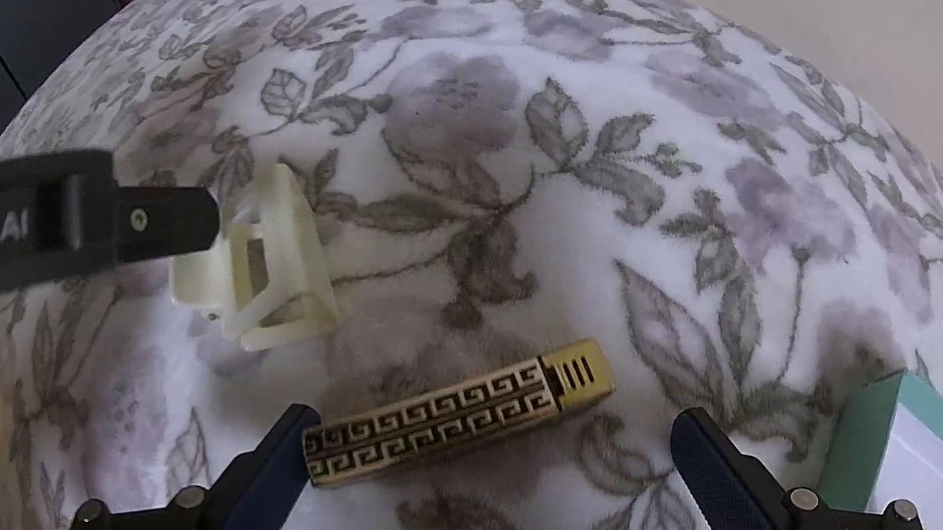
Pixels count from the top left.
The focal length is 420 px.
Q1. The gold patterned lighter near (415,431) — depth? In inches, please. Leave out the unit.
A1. 4

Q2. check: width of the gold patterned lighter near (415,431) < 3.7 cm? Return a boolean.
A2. True

